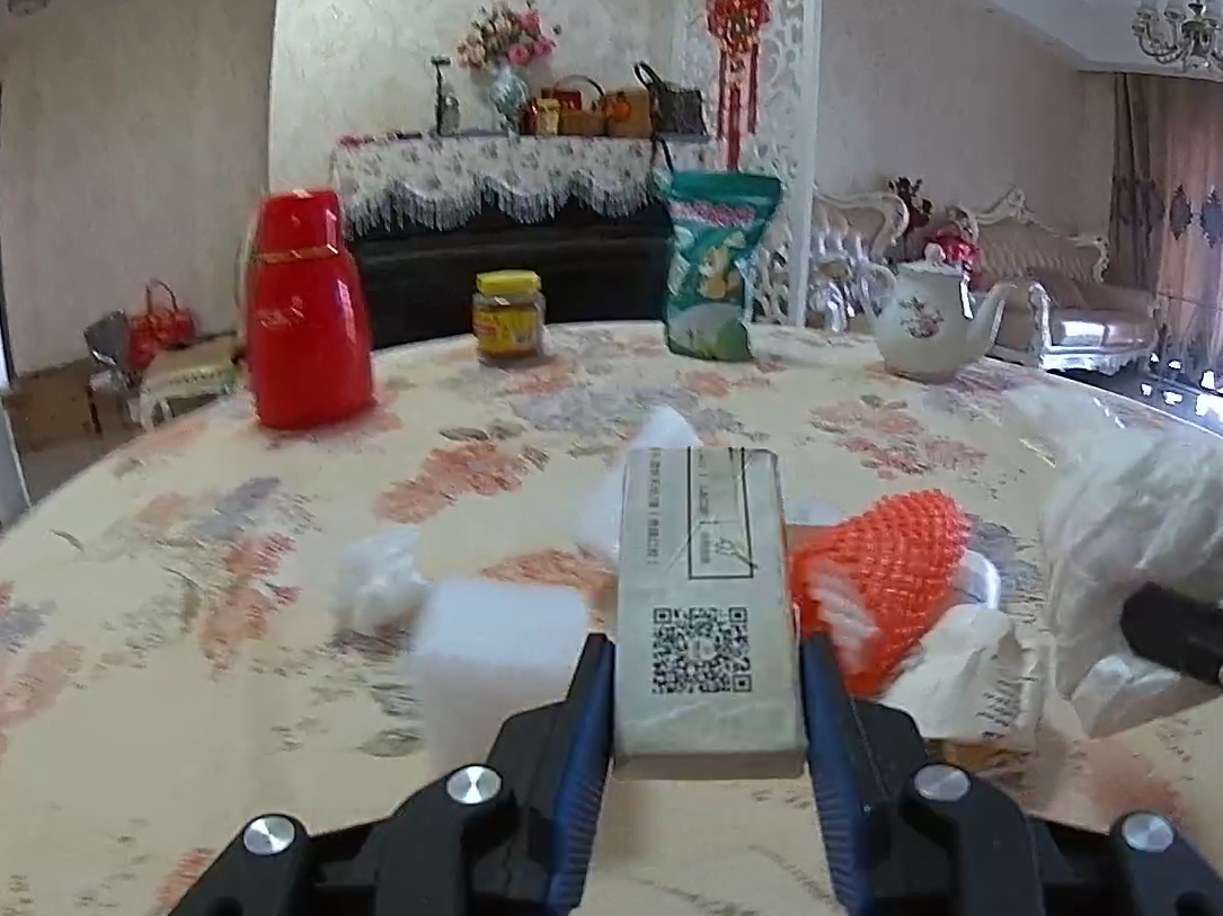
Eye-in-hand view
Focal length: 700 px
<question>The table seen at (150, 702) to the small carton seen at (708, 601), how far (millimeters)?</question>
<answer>~311 mm</answer>
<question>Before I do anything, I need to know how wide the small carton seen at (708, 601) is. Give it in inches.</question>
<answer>~1.2 in</answer>
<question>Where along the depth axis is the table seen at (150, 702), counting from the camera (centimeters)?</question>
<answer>~24.5 cm</answer>
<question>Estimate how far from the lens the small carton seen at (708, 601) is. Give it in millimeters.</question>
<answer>~122 mm</answer>
